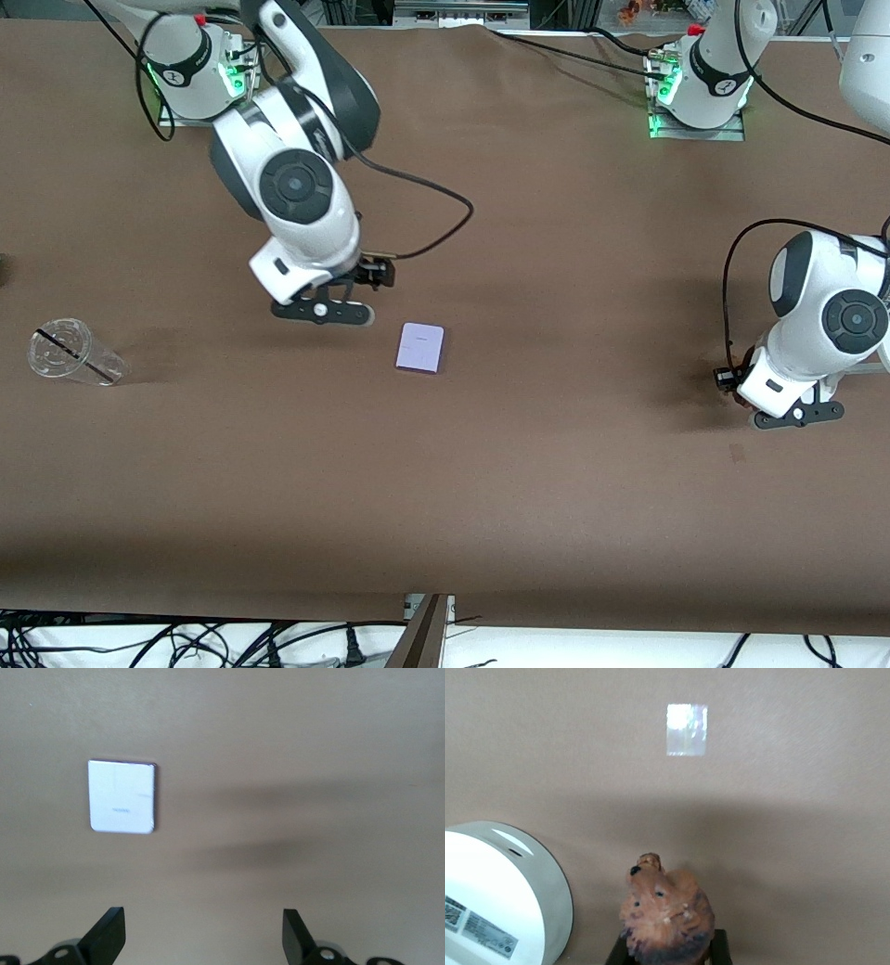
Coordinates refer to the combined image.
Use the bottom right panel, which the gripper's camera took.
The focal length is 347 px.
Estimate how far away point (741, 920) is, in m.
0.219
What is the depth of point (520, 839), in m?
0.214
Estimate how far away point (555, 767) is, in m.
0.217
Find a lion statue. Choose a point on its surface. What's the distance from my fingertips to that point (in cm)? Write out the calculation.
Where the fingertips would meet: pixel (672, 950), depth: about 16.4 cm
Lion statue: pixel (667, 913), depth: about 11.2 cm
Ahead = object depth - fingertip depth = 11.2 - 16.4 = -5.2 cm
Right of the fingertips: about 0.2 cm
Down from the fingertips: about -3.2 cm
Total distance = sqrt(ahead^2 + right^2 + down^2) = sqrt((-5.2)^2 + 0.2^2 + (-3.2)^2) = 6.1 cm
